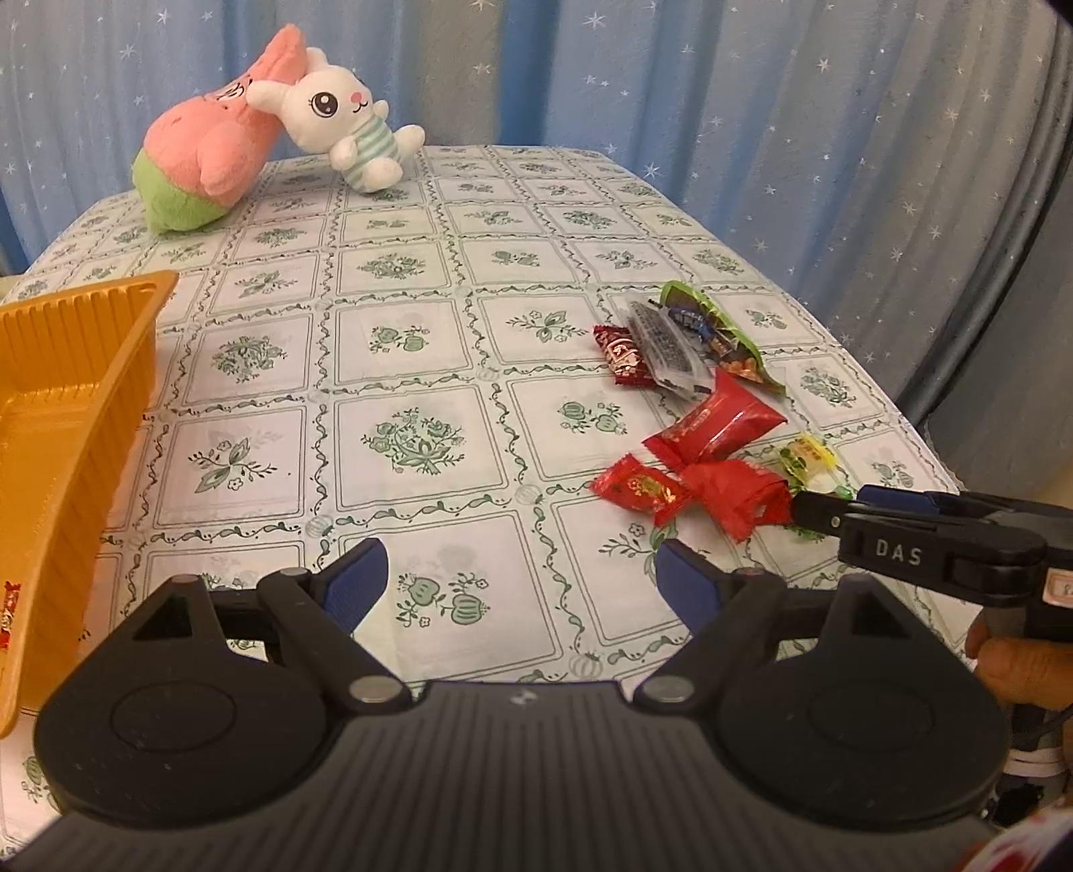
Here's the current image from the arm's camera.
If this picture were projected onto a screen, which side would the pink plush be on for the audience in front: right or left?
A. left
B. right
Answer: A
Which sideways nudge to the plush rabbit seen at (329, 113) is the risky one with the small dark red packet seen at (631, 485) nearby, left or right from the camera's view?
A. left
B. right
Answer: B
Seen through the back of a slide of this image, which side holds the plush rabbit, left or right?
A. left
B. right
Answer: B
If a reach ended at the pink plush instead of the small dark red packet seen at (631, 485), which way must the arm go to fix it, left or right?
A. right
B. left
Answer: A
For the plush rabbit and the small dark red packet seen at (631, 485) to be equally far from the camera by moving only the small dark red packet seen at (631, 485), should the small dark red packet seen at (631, 485) go away from the camera or toward the camera?
A. toward the camera
B. away from the camera
Answer: B
